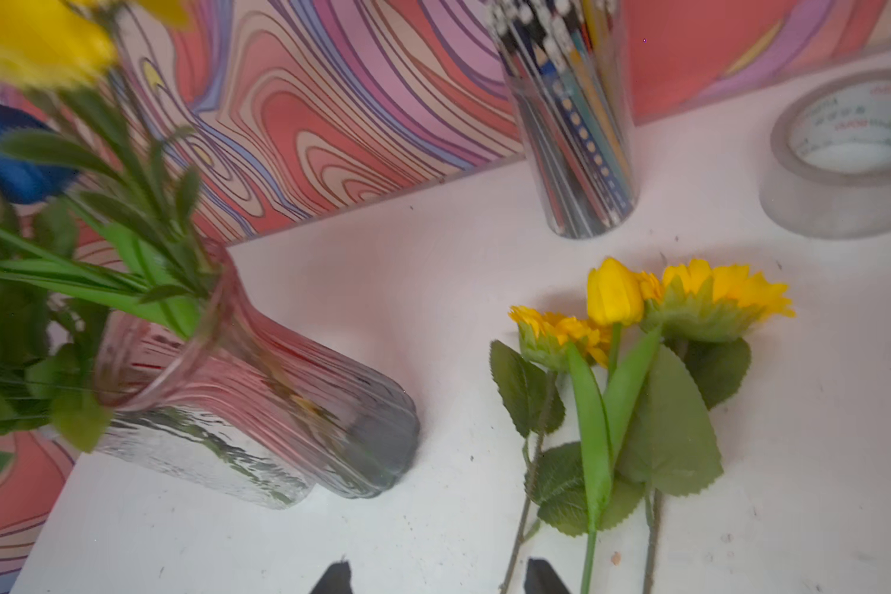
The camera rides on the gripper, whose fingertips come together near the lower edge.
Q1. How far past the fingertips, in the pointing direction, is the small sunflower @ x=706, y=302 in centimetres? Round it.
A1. 17 cm

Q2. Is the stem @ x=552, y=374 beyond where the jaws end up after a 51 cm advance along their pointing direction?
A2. nope

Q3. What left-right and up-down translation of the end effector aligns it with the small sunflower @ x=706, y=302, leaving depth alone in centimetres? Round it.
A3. 16 cm right, 0 cm up

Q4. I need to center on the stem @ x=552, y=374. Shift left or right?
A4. right

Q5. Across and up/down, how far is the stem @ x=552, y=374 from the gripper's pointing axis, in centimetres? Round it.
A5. 9 cm right, 7 cm down

